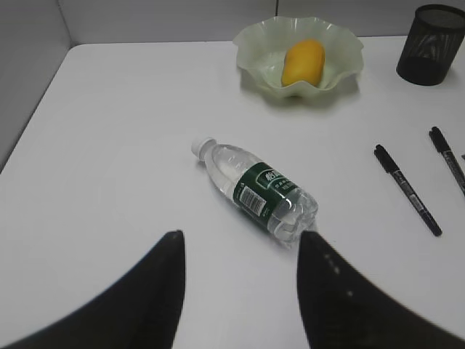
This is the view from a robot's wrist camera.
(1) If the smooth yellow-orange mango were dragged vertically to the bottom of the photo, would the bottom-right quarter contain it?
Solution: yes
(2) Treating the picture as a map oriented with north at the top, which is further south: the bottle at (256, 187) or the smooth yellow-orange mango?
Solution: the bottle
(3) If you ran np.fliplr on the photo, which side would the smooth yellow-orange mango appear on, right or left?
Solution: left
(4) If the screen darkens row by row starting at the top, which of the bottle at (256, 187) or the smooth yellow-orange mango goes dark first?
Solution: the smooth yellow-orange mango
